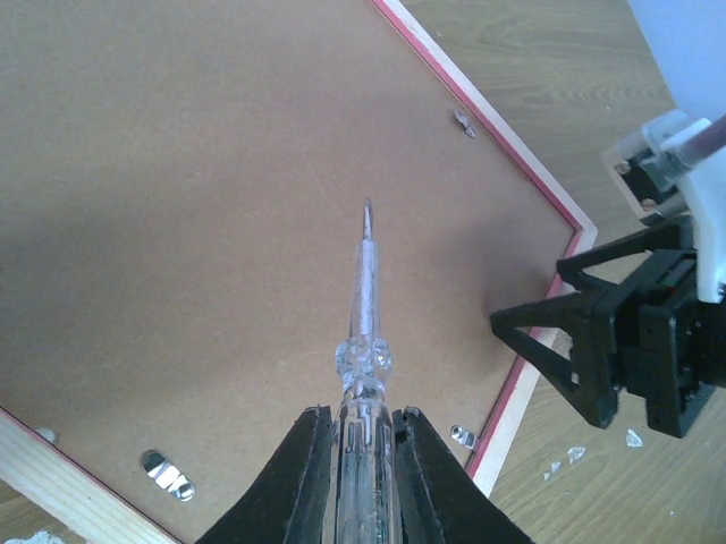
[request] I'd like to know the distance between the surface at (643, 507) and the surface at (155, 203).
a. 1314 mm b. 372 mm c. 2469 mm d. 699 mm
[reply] b. 372 mm
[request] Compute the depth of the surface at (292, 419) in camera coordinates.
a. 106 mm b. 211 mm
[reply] b. 211 mm
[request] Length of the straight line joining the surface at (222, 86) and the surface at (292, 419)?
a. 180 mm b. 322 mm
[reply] a. 180 mm
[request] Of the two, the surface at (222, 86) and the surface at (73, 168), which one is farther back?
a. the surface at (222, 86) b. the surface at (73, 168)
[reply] a. the surface at (222, 86)
